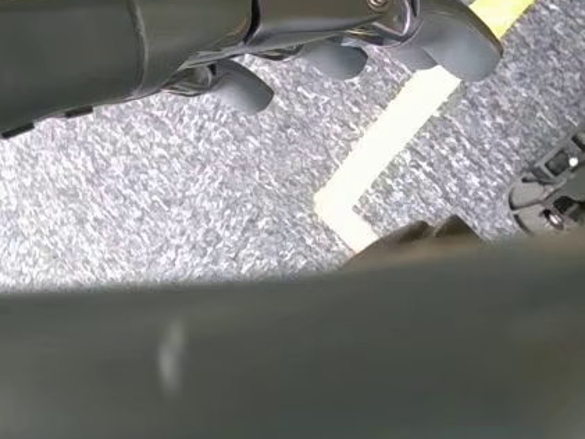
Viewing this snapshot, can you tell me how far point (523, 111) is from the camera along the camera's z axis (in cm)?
67.9

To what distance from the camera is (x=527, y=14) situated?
642mm

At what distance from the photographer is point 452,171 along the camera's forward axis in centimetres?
74.5

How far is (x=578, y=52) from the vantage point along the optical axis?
2.066 feet

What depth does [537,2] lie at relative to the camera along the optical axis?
2.076 feet

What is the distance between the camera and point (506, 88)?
67.9 centimetres
